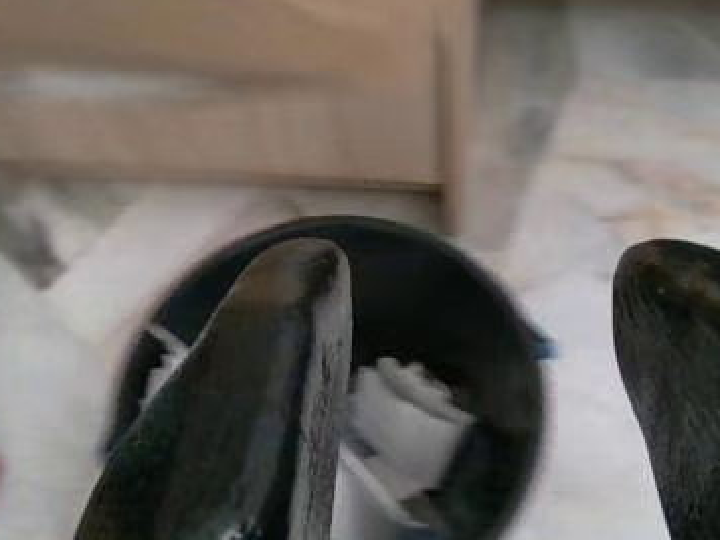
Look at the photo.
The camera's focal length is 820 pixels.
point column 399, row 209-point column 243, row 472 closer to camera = point column 243, row 472
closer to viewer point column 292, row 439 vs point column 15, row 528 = point column 292, row 439
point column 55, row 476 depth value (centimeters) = 83.7
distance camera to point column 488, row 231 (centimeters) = 92.9
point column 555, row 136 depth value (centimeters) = 98.7
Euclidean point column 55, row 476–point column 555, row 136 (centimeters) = 67.5
